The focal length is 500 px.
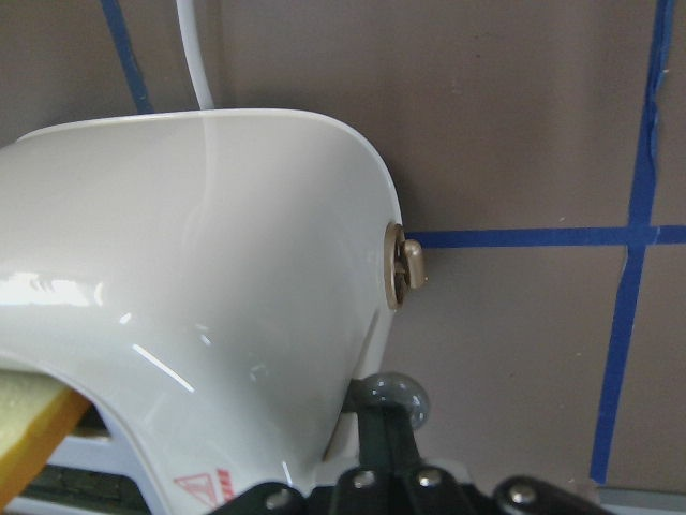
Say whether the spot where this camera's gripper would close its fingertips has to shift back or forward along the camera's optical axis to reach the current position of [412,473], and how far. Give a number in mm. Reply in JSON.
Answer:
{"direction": "back", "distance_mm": 45}

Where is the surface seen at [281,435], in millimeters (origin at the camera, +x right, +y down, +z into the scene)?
(-18, 48, 130)

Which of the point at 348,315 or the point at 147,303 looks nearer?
the point at 147,303

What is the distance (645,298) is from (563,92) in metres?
0.116

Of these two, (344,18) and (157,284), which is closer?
(157,284)

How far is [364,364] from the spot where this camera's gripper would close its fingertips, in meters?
0.029

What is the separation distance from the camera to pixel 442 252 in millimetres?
265

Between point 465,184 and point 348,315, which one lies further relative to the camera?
point 465,184

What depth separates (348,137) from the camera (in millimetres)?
212

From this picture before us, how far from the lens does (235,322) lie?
0.412 ft

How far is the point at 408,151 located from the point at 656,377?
0.187 metres

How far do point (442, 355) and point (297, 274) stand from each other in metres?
0.177

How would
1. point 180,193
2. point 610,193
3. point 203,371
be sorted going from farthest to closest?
point 610,193, point 180,193, point 203,371

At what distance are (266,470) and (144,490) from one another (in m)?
0.053

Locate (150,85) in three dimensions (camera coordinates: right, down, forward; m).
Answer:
(-0.103, -0.087, 0.256)

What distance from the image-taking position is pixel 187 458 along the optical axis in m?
0.129

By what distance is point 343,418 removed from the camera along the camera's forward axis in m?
0.158

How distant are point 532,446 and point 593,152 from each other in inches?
7.78

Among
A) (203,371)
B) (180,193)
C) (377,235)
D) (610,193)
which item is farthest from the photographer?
(610,193)

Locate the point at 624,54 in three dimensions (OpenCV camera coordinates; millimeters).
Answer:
(111, -81, 199)

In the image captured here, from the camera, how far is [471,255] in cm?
26.2

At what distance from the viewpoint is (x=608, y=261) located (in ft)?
0.806

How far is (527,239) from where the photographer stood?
250 millimetres

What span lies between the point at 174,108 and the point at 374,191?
0.123 meters

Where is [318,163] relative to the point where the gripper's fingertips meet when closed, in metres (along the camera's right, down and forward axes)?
(-0.022, -0.094, 0.025)

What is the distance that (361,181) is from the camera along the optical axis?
204 mm

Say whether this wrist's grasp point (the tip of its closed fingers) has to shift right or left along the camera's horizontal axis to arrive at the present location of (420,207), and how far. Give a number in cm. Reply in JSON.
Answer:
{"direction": "right", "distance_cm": 2.6}
